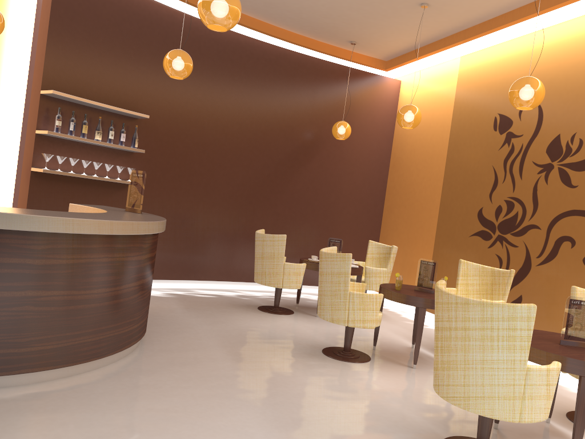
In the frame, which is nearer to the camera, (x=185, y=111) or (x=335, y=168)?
(x=185, y=111)

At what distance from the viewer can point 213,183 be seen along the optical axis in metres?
7.48

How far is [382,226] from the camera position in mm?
8860

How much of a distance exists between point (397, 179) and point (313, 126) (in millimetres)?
1710

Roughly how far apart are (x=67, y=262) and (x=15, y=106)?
3.85 meters

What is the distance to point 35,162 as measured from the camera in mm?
5720

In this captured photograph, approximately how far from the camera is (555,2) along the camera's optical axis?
17.7ft

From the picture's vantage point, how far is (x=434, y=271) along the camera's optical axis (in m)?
5.14

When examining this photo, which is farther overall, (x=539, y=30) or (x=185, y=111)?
(x=185, y=111)

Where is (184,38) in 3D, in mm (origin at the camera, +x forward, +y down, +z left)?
(6969, -2495, 1489)

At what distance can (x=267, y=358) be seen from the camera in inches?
177

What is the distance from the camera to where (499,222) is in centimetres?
636

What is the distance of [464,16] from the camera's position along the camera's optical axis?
631 cm

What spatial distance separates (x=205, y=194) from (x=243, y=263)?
1.25 meters

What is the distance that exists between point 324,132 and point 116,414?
20.1 ft

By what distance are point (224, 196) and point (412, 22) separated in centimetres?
357

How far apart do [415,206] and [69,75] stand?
17.2ft

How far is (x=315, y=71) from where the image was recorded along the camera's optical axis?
817cm

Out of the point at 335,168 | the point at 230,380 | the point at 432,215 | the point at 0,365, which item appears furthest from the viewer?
the point at 335,168

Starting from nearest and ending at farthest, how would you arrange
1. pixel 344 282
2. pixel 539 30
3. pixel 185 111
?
pixel 344 282 → pixel 539 30 → pixel 185 111

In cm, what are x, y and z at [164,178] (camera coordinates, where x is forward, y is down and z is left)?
(700, -56, 177)

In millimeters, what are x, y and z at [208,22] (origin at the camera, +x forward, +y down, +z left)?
(3393, -1322, 560)

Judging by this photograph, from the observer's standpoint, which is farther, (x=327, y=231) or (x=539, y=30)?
(x=327, y=231)
